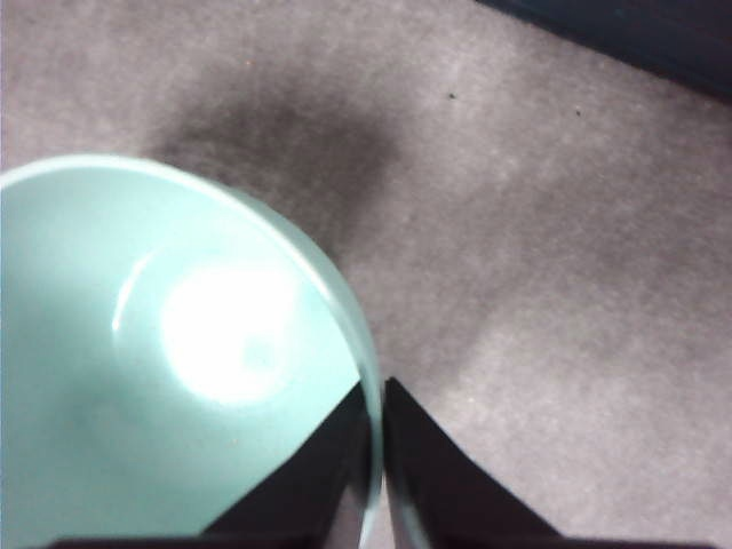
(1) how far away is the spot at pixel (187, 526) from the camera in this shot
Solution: 142 mm.
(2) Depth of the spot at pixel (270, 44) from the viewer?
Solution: 151 mm.
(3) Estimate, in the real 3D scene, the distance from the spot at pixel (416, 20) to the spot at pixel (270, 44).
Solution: 43 mm.
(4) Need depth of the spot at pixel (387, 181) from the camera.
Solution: 154 mm.
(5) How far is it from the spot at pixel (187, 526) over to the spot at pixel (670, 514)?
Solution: 145 mm.
